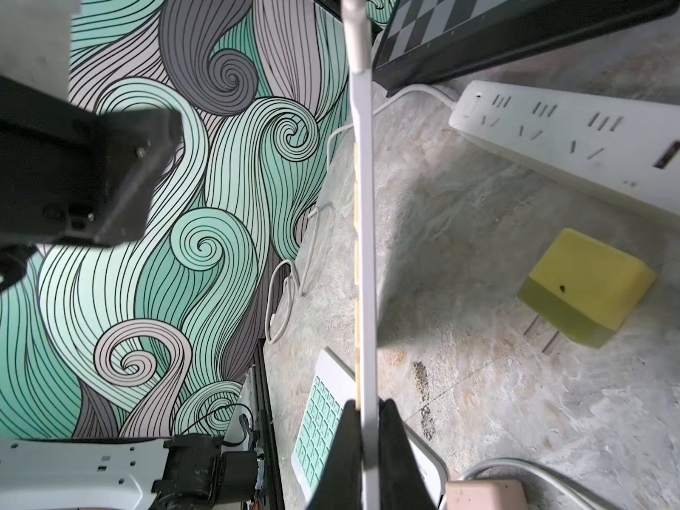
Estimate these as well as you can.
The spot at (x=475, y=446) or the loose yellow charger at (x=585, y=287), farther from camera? the spot at (x=475, y=446)
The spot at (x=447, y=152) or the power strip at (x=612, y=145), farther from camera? the spot at (x=447, y=152)
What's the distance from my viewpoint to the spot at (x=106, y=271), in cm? ~62.1 cm
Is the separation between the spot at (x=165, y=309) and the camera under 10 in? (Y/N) N
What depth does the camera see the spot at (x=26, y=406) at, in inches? ~25.8 in
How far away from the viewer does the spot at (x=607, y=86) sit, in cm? ~16.1 cm
